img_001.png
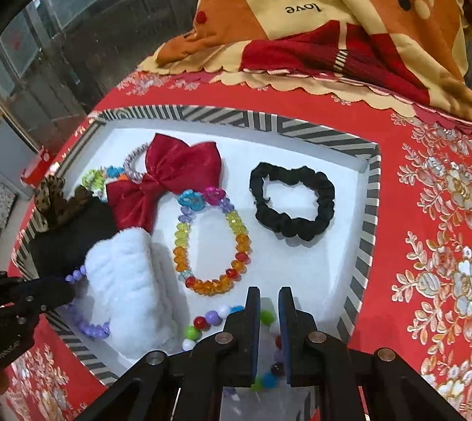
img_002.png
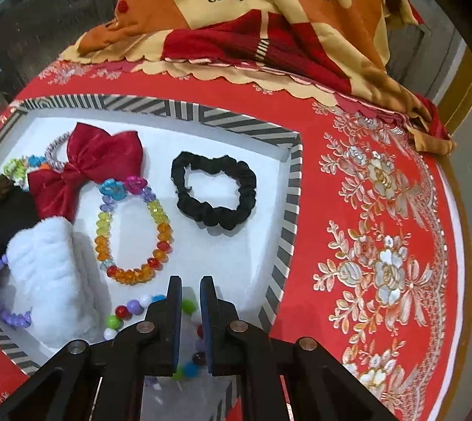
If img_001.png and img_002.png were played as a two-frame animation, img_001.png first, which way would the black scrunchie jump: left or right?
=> left
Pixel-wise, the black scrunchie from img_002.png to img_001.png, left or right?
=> right
